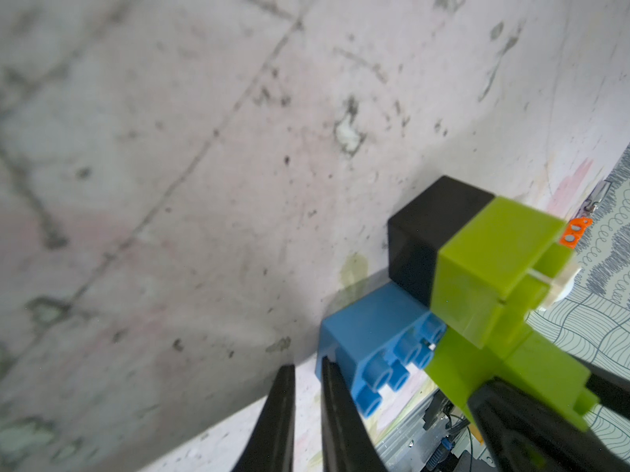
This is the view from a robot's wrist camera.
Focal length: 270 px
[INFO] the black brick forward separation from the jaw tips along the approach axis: 14 mm
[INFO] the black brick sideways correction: Right: 38 mm
